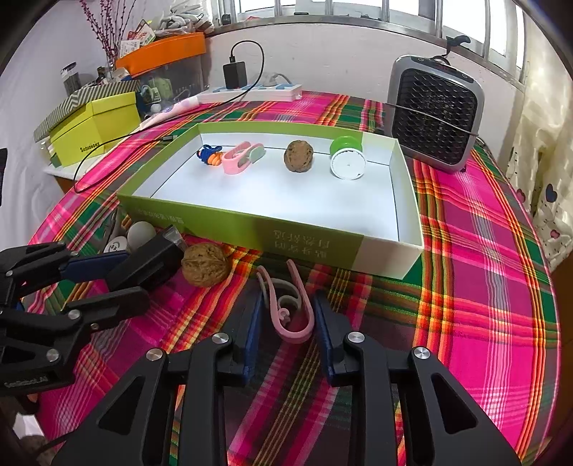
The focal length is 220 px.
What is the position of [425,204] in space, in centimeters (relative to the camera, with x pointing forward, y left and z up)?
(17.8, -13.4, 3.4)

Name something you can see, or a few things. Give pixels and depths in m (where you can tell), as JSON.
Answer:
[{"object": "pink clip", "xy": [286, 308], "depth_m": 0.116}, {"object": "tray", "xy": [322, 247], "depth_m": 0.128}, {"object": "walnut", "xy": [204, 264], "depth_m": 0.123}, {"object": "matching clip", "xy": [242, 158], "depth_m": 0.207}, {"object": "counter", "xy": [484, 268]}]

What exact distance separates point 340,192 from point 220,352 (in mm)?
161

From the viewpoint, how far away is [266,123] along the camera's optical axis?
0.220 meters

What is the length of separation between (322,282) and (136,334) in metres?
0.130

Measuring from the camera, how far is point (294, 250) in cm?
13.8

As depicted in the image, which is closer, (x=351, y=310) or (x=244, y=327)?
(x=244, y=327)

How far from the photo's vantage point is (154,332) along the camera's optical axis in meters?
0.116

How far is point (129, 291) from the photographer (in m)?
0.097

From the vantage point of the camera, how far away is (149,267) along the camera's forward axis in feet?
0.402

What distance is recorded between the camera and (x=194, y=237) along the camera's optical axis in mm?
161

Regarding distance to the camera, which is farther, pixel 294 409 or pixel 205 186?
pixel 205 186

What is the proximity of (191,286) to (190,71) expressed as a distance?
0.652 m

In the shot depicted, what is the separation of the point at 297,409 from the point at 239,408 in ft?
0.101

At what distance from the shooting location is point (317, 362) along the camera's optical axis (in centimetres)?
10.6

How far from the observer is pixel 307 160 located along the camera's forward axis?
0.197m

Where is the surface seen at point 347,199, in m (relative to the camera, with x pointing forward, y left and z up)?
(0.182, -0.054, 0.036)

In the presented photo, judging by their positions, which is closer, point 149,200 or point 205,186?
point 149,200
